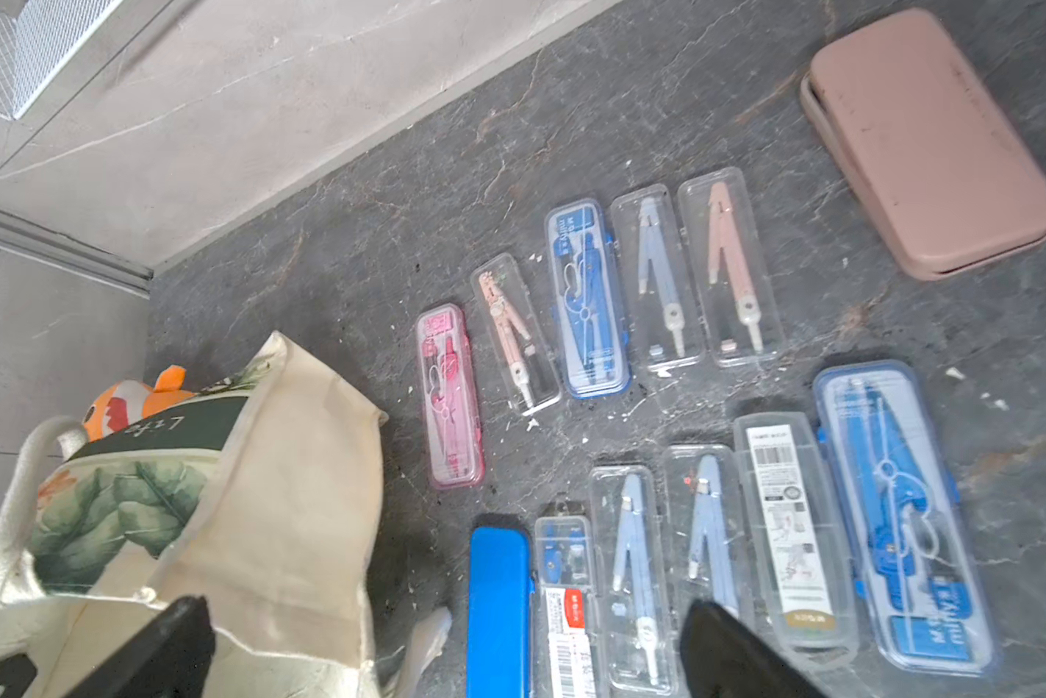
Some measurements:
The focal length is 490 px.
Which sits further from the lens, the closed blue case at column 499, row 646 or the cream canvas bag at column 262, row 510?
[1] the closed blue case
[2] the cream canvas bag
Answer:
1
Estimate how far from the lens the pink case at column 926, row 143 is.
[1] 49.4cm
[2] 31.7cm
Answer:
2
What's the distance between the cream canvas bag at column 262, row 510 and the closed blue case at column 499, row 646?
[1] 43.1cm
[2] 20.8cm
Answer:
2
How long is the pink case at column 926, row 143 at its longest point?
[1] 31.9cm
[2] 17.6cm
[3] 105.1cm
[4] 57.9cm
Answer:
2
